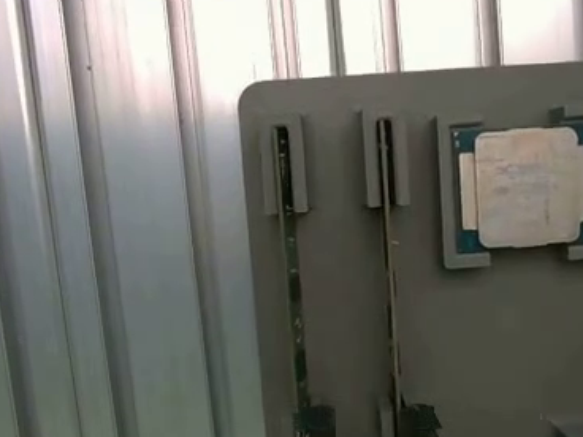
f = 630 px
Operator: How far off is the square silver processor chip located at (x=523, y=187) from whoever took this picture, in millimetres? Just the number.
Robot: 225
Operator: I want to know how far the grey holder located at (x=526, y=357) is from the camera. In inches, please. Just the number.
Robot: 9.5
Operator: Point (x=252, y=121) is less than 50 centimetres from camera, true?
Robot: Yes
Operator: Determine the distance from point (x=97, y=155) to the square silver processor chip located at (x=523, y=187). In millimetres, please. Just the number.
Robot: 165
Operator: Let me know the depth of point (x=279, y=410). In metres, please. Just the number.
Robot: 0.249
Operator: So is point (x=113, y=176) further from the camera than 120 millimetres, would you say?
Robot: Yes
